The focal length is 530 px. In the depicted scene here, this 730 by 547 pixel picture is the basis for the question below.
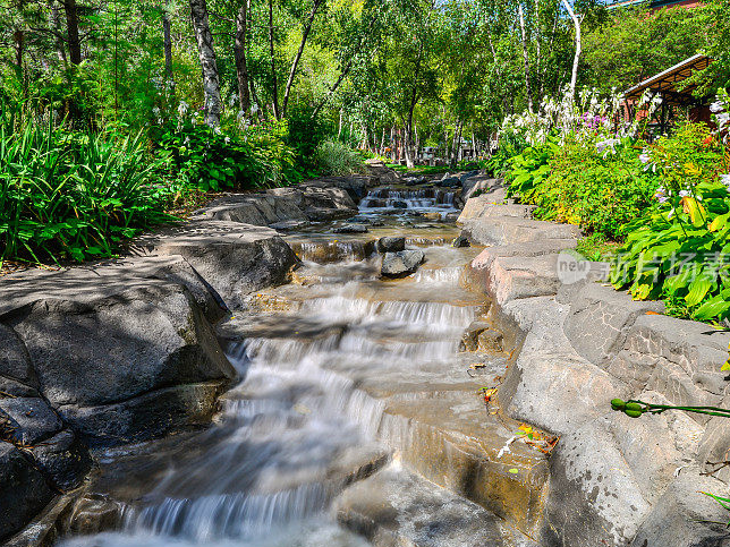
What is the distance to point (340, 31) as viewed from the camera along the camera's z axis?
2405cm

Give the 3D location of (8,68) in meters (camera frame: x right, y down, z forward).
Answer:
(-14.68, -8.45, 21.57)

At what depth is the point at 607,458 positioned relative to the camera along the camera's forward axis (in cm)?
314

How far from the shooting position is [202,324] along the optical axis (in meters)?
5.08

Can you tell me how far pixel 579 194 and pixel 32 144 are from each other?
6645 mm

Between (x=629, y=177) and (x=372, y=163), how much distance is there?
28.0 meters

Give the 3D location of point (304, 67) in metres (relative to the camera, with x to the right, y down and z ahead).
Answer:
(-4.22, -14.33, 36.76)

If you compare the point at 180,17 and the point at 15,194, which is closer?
the point at 15,194

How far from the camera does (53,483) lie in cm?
360

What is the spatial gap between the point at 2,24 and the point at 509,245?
20026 mm

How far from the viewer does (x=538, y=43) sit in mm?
23342

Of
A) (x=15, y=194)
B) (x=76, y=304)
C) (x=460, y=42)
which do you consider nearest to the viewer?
(x=76, y=304)

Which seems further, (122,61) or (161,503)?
(122,61)

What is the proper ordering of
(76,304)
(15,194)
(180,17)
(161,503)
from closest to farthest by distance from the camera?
(161,503), (76,304), (15,194), (180,17)

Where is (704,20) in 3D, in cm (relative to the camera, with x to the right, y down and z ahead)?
(1113, -830, 1761)

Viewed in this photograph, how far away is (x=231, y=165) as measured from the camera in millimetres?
10934

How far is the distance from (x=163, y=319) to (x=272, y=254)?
2.82 meters

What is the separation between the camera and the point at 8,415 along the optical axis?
3.64 meters

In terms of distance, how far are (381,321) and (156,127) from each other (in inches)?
251

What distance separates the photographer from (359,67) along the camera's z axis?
23.3 metres

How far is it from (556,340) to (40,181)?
17.6ft

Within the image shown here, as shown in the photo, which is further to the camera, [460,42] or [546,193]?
[460,42]

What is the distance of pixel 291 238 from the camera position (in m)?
9.52
